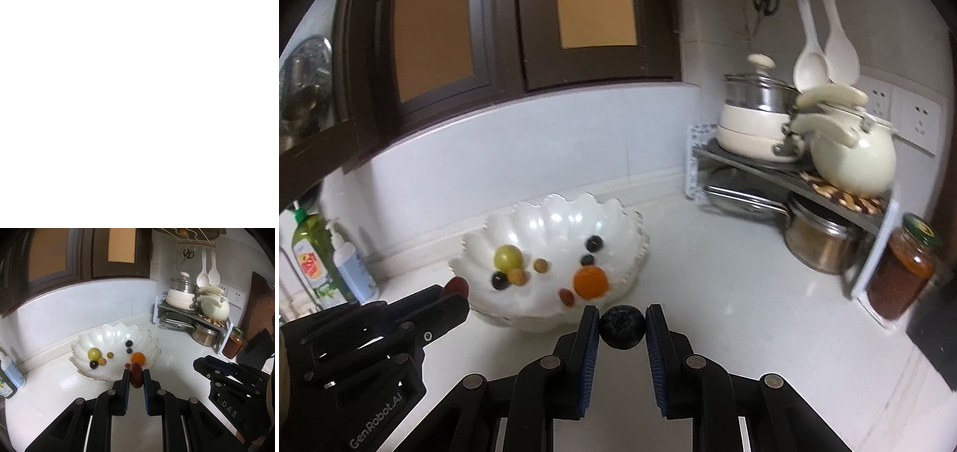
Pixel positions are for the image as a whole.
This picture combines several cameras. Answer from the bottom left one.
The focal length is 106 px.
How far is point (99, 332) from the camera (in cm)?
40.4
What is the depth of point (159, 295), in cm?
58.9
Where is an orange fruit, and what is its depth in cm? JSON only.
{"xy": [137, 357], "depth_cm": 31.5}
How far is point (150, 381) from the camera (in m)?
0.095
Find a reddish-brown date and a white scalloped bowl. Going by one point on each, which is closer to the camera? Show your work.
Reddish-brown date: pixel (136, 374), depth ≈ 11.4 cm
White scalloped bowl: pixel (110, 335), depth ≈ 42.1 cm
Comparison: 11.4 < 42.1
Closer to the camera: reddish-brown date
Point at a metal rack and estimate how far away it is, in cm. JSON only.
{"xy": [194, 314], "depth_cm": 42.7}
